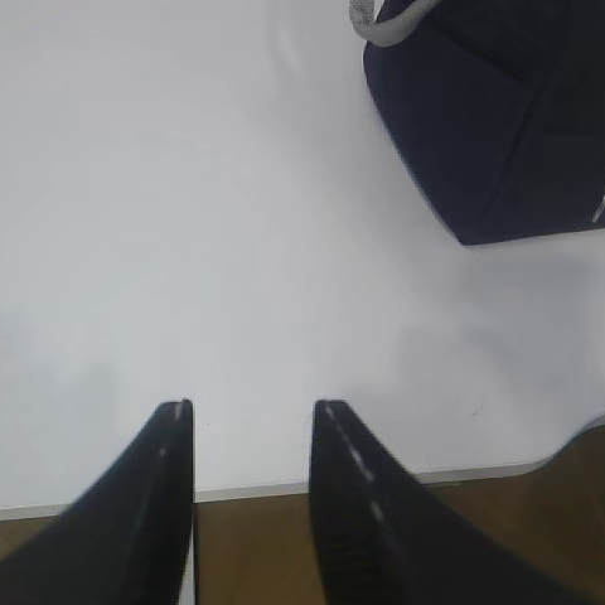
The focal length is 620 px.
**Question:** I need to line up with the grey webbing handle. How far sideways? Give it in mm. No need to be exact. Say it as you would aloud.
**Answer:** eighty-seven millimetres to the right

**Question:** I need to line up with the bag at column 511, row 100. How far sideways? Give it in mm. No need to be exact. Say it as you would aloud.
**Answer:** one hundred forty-five millimetres to the right

**Question:** In the gripper frame, how far must I translate up or down so I'm aligned with the bag? Give it in mm. No need to be exact. Say it as you would aloud.
**Answer:** forty-three millimetres up

**Question:** Estimate how much forward motion is left before the fingertips draw level with the bag. Give it in mm. No need to be exact. Say it as you would aloud.
**Answer:** two hundred fifty-six millimetres

**Question:** how far forward must the claw go to be level with the grey webbing handle
Give it in mm. No need to be exact. Say it as you would aloud.
**Answer:** three hundred eleven millimetres

